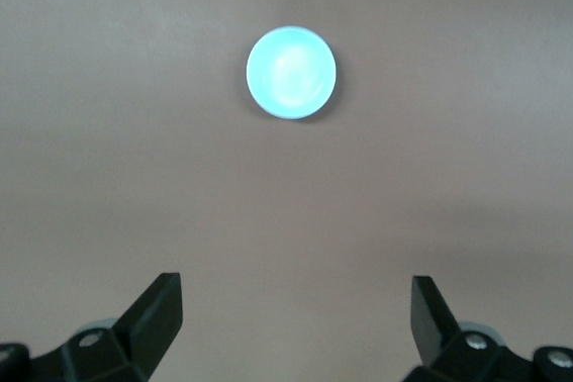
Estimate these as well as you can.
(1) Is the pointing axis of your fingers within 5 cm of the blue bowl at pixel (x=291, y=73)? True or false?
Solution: False
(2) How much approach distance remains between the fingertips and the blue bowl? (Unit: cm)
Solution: About 40.1 cm
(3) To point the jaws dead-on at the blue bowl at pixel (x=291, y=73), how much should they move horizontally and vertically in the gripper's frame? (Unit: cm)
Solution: Left: 3.4 cm, up: 11.1 cm
